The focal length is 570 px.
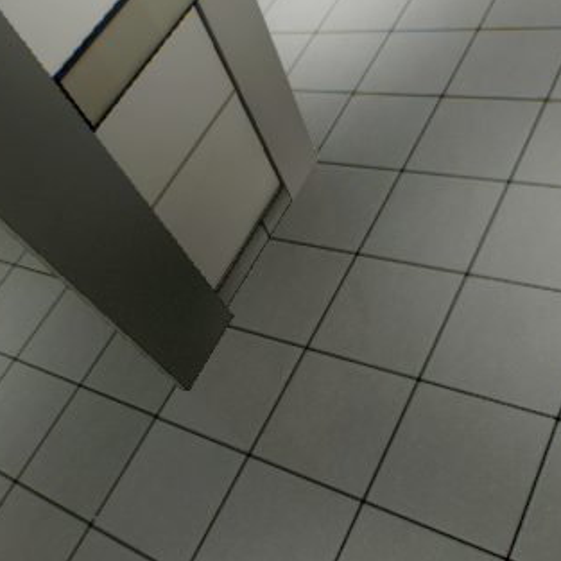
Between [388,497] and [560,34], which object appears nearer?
[388,497]

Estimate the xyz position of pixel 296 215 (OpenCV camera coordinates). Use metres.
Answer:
(0.09, -0.28, 2.87)

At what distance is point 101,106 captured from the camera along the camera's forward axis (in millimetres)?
1967

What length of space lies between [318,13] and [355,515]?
3.17m

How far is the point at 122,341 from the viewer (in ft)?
9.12

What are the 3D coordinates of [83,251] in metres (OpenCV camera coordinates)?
(-0.62, -0.07, 1.94)

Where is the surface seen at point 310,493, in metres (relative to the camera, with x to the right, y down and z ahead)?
(0.11, 0.77, 1.95)

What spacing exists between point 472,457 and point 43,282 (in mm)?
2489

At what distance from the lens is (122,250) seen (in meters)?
2.06

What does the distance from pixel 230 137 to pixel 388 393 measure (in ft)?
4.08

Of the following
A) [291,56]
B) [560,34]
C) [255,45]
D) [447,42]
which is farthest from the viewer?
[291,56]

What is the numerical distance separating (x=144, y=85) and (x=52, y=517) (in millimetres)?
1695

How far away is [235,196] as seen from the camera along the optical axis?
2.62 m

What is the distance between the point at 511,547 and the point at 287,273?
1.50 meters

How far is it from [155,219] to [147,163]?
201 millimetres

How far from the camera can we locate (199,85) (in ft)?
7.75

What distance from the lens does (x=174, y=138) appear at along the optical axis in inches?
90.4

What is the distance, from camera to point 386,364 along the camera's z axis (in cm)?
217

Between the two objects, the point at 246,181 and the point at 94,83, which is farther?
the point at 246,181

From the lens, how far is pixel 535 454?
175cm

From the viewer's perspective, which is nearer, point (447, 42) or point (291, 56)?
point (447, 42)

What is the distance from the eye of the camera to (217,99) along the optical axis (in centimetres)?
245

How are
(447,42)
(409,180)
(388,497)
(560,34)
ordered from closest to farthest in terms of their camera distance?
(388,497)
(409,180)
(560,34)
(447,42)
